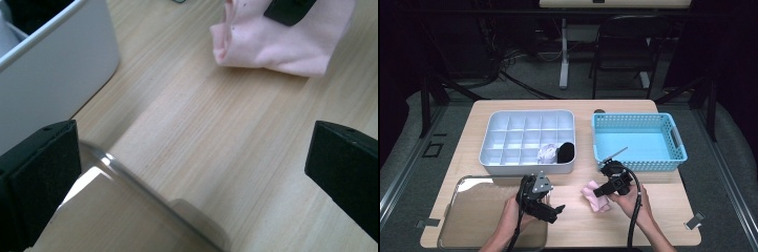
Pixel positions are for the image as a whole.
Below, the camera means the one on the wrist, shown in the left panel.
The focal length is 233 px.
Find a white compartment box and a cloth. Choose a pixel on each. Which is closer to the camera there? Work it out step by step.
White compartment box: pixel (42, 75), depth ≈ 13.3 cm
Cloth: pixel (275, 40), depth ≈ 16.7 cm
Depths: 13.3 < 16.7
Answer: white compartment box
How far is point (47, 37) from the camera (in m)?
0.122
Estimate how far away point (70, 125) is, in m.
0.084
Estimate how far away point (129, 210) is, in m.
0.153
